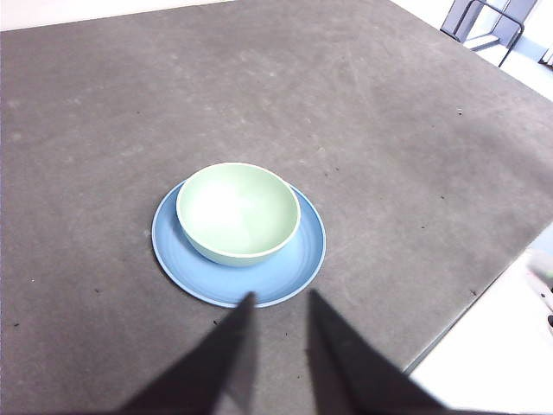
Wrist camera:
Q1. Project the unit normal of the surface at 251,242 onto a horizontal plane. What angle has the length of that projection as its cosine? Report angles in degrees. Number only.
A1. 78

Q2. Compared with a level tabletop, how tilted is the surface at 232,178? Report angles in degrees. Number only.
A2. 67

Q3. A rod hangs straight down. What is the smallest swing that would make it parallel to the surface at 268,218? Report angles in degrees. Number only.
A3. 54

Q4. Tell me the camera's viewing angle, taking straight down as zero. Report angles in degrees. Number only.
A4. 42

